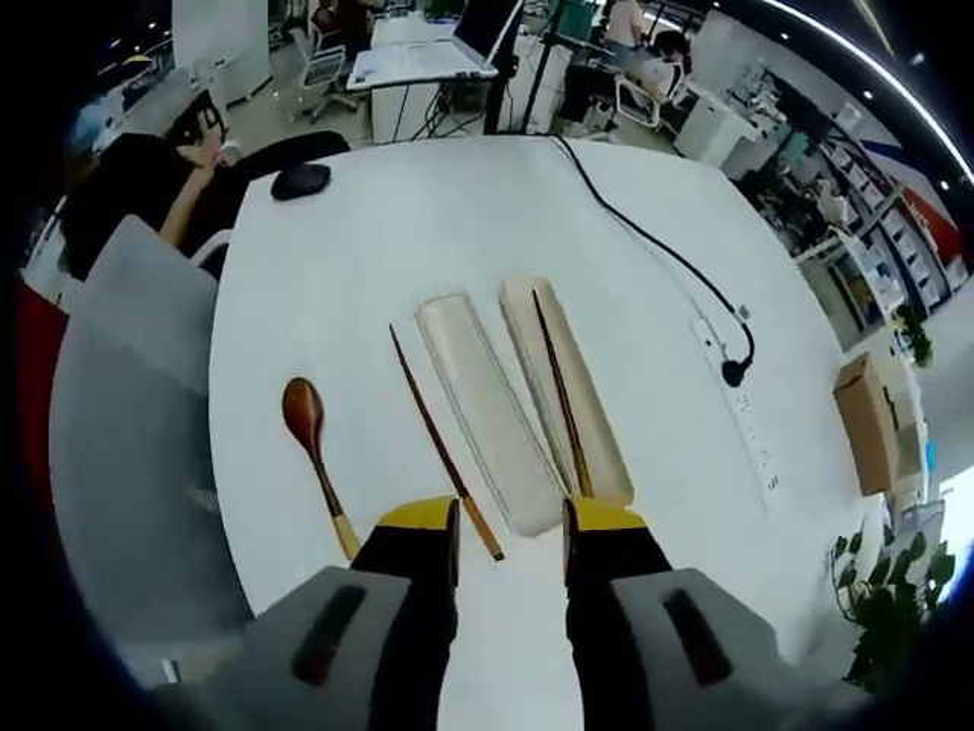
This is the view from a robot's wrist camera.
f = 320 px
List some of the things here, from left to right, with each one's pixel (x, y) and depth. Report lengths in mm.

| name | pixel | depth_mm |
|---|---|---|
| wooden spoon | [302, 405] | 239 |
| black computer mouse | [309, 178] | 349 |
| wooden chopstick | [489, 539] | 231 |
| wooden chopstick | [585, 485] | 250 |
| white power strip | [738, 402] | 333 |

